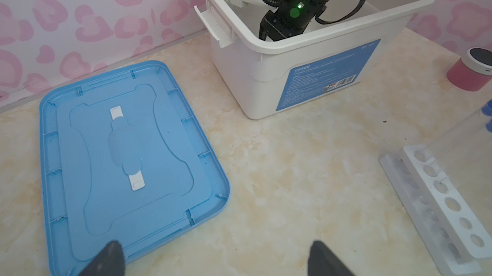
Counting everything to the gripper's right as seen by the camera, is the light blue plastic lid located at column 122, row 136 one of the things counted? Answer: No
If the gripper is at the image centre, which way, right or left, must it move in the image to reach the light blue plastic lid? Answer: Left
